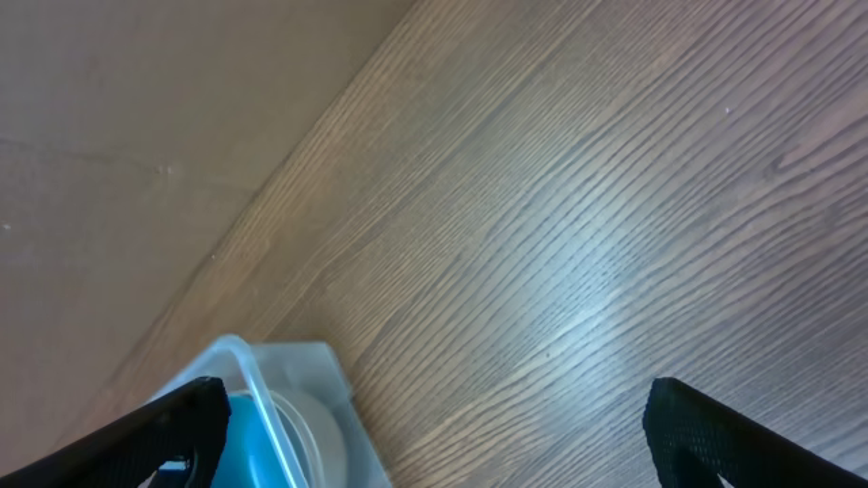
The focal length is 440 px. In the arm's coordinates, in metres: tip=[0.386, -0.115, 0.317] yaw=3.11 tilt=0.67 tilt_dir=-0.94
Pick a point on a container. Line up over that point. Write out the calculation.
Container: at (288, 374)
Going straight down, the gripper lands at: (593, 309)
Offset right in the picture ≈ -0.296 m
Offset up in the picture ≈ -0.074 m
Picture right, in the arm's axes = (cos(yaw), sin(yaw)) = (cos(3.11), sin(3.11)) = (-1.000, 0.032)
Picture up, in the arm's axes = (-sin(yaw), cos(yaw)) = (-0.032, -1.000)
Move = offset right · picture right + offset up · picture up = -0.296 · (-1.000, 0.032) + (-0.074) · (-0.032, -1.000) = (0.298, 0.065) m
New position = tip + move = (0.386, -0.115) + (0.298, 0.065) = (0.684, -0.050) m
Length of the move = √(0.298² + 0.065²) = 0.305 m
Lined up before moving (within 0.02 m)? 0.305 ≥ 0.02, so no
